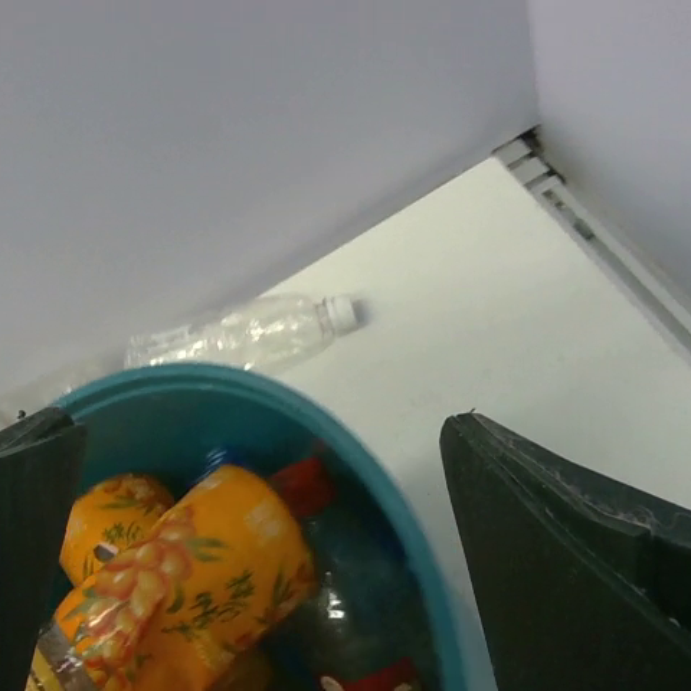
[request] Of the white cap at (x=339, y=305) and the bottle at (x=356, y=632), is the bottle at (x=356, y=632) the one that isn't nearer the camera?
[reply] No.
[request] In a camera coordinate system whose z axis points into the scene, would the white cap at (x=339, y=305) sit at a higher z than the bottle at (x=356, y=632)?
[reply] Yes.
